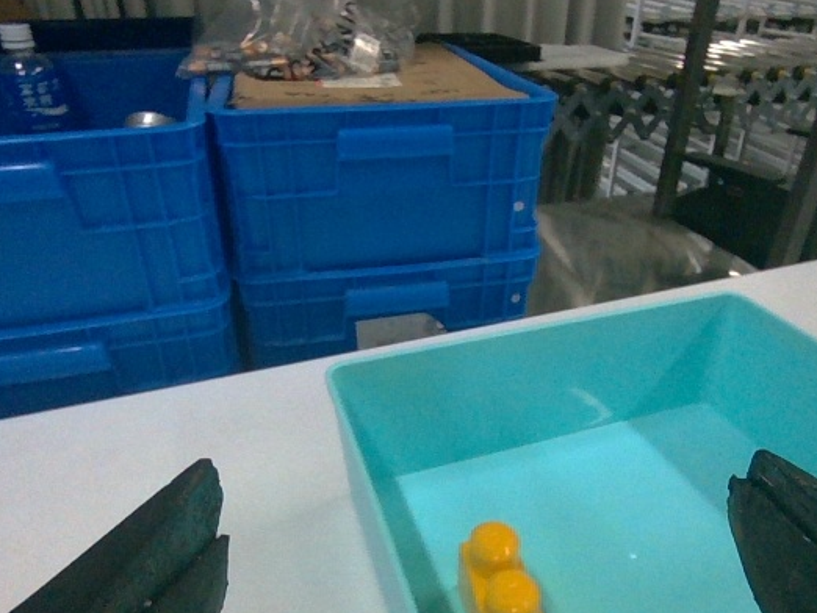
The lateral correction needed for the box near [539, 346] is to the right.
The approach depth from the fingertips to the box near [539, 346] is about 12 in.
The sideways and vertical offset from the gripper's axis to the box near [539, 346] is 3 in right and 6 in down.
